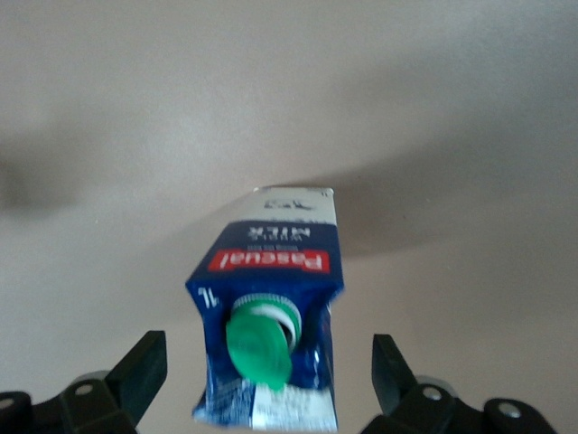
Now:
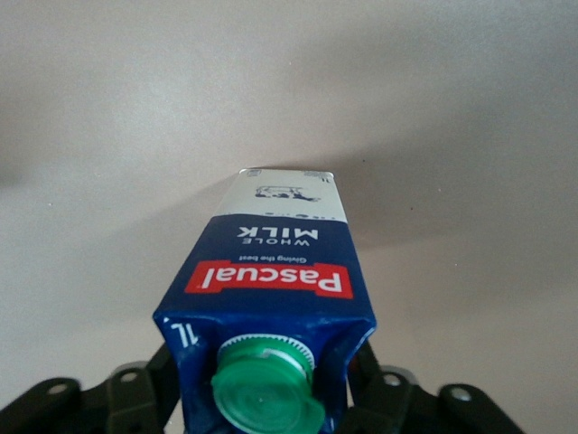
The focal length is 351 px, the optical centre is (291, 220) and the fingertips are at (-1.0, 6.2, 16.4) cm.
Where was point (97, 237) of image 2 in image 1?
[134, 249]
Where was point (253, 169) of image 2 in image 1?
[264, 188]
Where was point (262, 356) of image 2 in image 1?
[262, 308]
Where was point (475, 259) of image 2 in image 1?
[467, 263]
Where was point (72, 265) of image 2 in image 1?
[113, 274]
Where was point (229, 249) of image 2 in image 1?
[241, 242]
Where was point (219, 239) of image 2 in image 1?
[234, 235]
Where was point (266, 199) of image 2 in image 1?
[273, 209]
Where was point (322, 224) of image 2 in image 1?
[315, 226]
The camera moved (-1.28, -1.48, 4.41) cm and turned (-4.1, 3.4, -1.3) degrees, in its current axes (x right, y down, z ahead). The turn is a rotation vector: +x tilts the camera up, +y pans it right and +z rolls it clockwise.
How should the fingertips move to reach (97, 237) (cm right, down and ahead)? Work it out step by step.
In image 1: (134, 249)
Lens distortion: small
Without the rotation = (134, 249) rotated by (4.1, -3.4, 1.3) degrees = (108, 220)
Parallax in y = 220 - 237 = -17 px
Pixels from centre = 220 - 220 = 0 px
Depth = (focal length · move down - pixels from centre · move ahead) / parallax = (351 · (-1.48) - 0 · 4.41) / (-17) = (-519.48 - 0) / (-17) = -519.48 / (-17) = 30.6 cm
Right of the camera ≈ -17.2 cm
Down from the camera ≈ 1.4 cm
From the fingertips = (right, down, depth) - fingertips = (-17.2, 1.4, 30.6) - (-1.0, 6.2, 16.4) = (-16.2, -4.8, 14.2) cm
Between the fingers? no
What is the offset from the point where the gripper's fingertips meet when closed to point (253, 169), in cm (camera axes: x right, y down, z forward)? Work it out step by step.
In image 1: (264, 188)
Lens distortion: small
Without the rotation = (264, 188) rotated by (4.1, -3.4, 1.3) degrees = (244, 161)
Parallax in x = 244 - 253 = -9 px, too small to triangulate
Depth by eye ≈ 27.0 cm
Right of the camera = (x - centre x) · depth / focal length = (253 - 291) · 27.0 / 351 = -2.9 cm
Down from the camera = (y - centre y) · depth / focal length = (169 - 220) · 27.0 / 351 = -3.9 cm
From the fingertips = (right, down, depth) - fingertips = (-2.9, -3.9, 27.0) - (-1.0, 6.2, 16.4) = (-1.9, -10.1, 10.6) cm
Between the fingers? no
